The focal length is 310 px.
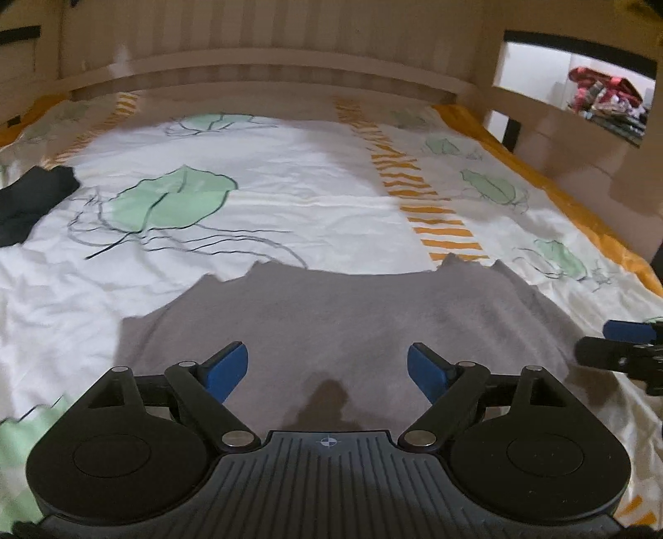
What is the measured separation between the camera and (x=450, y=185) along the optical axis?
1.883 ft

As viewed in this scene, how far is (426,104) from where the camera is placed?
3.569 feet

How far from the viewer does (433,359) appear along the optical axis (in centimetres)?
11.7

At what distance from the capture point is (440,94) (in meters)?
1.104

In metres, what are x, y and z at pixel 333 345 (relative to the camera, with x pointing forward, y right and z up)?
(0.248, 0.004, -0.056)

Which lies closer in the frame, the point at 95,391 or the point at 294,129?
the point at 95,391

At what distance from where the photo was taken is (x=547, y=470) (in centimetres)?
4.1

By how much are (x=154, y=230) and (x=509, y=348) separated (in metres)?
0.435

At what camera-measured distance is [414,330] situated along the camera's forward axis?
267 mm

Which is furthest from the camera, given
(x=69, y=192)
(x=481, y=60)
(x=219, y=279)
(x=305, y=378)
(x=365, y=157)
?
(x=481, y=60)

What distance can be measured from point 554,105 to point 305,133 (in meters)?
0.812

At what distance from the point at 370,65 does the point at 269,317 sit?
1160mm

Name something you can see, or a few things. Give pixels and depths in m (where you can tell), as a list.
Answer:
- dark garment (29, 199)
- large grey garment (340, 319): 0.271 m
- white sheet (290, 199): 0.457 m
- beige headboard (265, 66): 0.977 m

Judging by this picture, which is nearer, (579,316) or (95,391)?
(95,391)

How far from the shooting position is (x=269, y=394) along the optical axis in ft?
0.674

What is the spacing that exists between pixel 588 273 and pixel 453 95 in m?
1.071

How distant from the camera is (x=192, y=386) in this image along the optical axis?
0.080m

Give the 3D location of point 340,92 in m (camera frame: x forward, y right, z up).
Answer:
(1.053, 0.046, 0.723)
